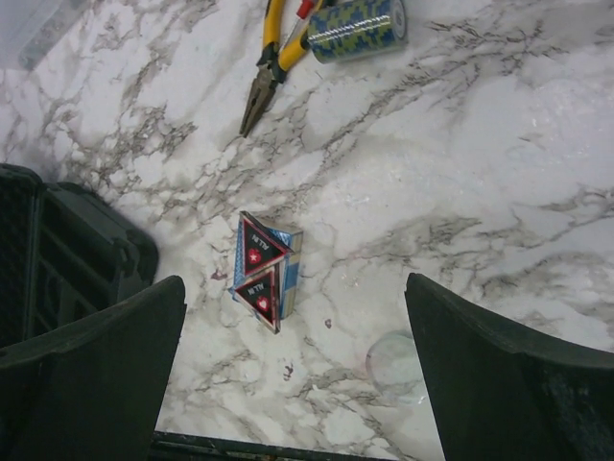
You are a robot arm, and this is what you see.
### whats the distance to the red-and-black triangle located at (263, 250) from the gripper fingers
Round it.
Roughly 0.22 m

